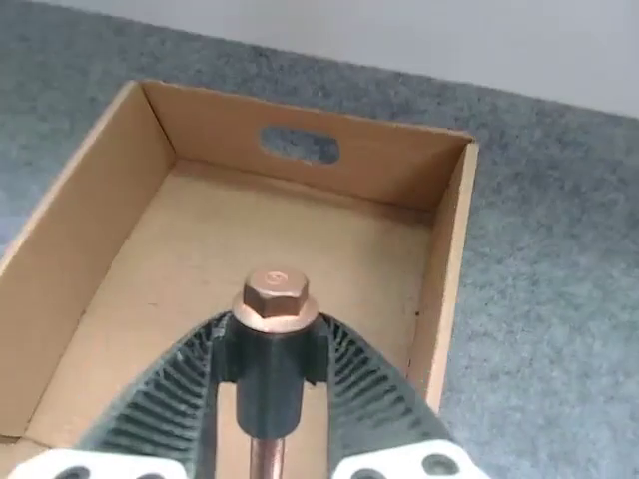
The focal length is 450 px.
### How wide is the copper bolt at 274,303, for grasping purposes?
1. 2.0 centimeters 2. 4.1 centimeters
1

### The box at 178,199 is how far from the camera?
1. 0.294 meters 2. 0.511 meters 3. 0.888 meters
1

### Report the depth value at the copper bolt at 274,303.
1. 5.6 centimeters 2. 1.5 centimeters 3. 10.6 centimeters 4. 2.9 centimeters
3

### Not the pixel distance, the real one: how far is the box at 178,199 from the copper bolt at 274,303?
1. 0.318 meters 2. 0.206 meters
2

